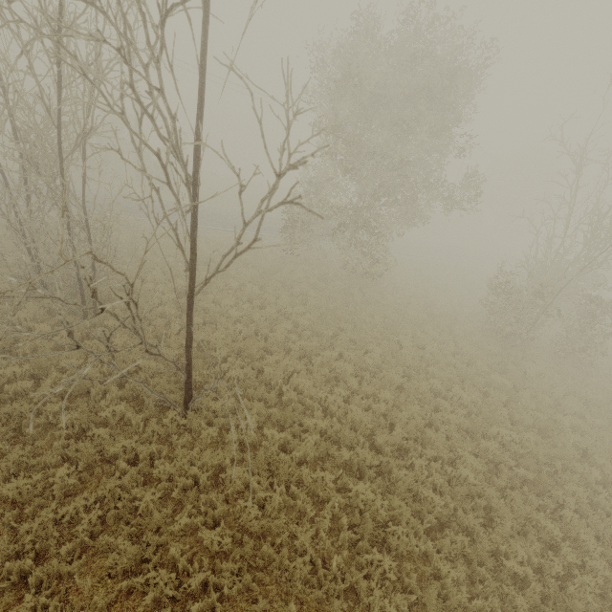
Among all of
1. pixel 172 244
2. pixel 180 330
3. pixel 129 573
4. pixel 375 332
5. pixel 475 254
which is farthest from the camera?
pixel 475 254

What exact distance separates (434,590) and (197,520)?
4671 mm

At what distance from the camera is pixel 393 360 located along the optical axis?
1213cm

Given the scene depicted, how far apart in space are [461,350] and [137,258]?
672 inches

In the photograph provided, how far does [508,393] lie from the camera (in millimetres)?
11875

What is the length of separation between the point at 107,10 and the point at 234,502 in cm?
1028

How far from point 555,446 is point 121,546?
1272 cm

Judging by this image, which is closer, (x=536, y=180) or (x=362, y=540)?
(x=362, y=540)

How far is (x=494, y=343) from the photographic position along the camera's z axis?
1598cm

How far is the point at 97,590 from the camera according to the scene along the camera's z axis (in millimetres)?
5047

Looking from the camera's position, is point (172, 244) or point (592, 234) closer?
point (592, 234)

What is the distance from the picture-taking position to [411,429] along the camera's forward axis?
924 centimetres

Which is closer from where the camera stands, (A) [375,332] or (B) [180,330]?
(B) [180,330]

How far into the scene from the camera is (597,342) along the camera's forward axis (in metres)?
14.8

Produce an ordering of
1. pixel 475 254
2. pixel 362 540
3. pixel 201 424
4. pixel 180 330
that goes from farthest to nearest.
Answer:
pixel 475 254, pixel 180 330, pixel 201 424, pixel 362 540

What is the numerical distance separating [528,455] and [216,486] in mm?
9354

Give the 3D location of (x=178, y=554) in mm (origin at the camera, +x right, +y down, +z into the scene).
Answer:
(-2281, 4435, 5469)

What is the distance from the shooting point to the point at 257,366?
10.6 m

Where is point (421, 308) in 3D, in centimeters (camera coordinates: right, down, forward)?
(696, 14, 1848)

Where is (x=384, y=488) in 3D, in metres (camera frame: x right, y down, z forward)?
(1.98, 4.58, 7.69)

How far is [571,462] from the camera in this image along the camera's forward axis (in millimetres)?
9531

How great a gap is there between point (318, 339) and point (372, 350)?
244cm
